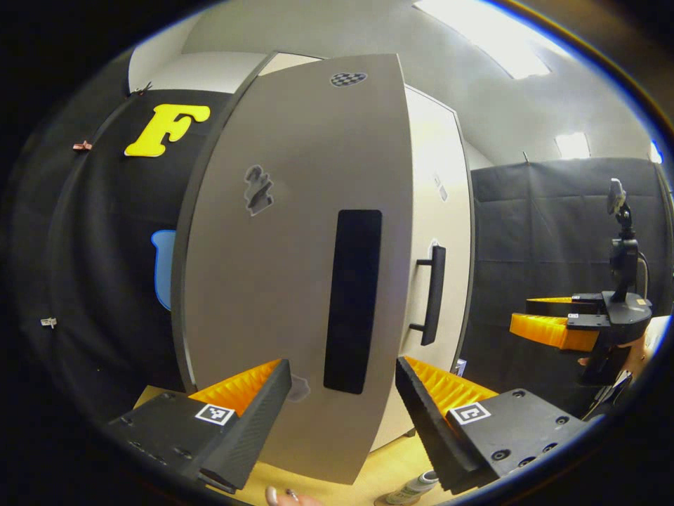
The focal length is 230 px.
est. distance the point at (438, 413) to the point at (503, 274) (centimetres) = 136
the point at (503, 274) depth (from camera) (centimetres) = 105
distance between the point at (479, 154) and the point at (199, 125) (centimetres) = 269
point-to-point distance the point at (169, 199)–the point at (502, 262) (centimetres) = 164
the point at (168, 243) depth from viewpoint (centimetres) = 59
